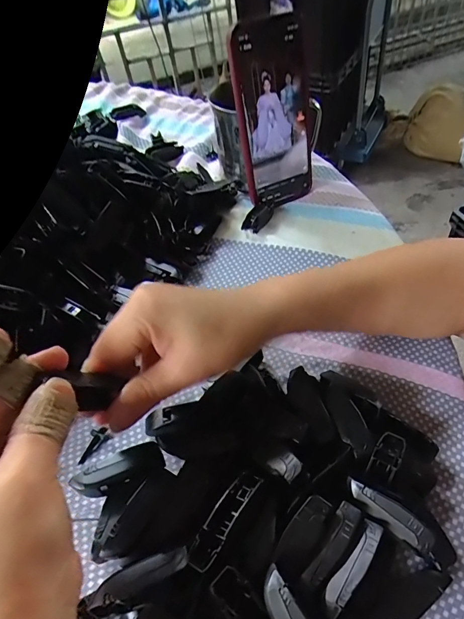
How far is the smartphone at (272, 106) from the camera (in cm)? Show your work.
Opposite edges: (262, 17), (282, 204)
Real span across the line of sight ≈ 18.5 cm
Span in pixels = √((282 - 262)² + (204 - 17)²) = 188 px
Focal length ≈ 390 px
Depth = focal length · real span / span in pixels = 390 · 18.5 / 188 = 38.4 cm
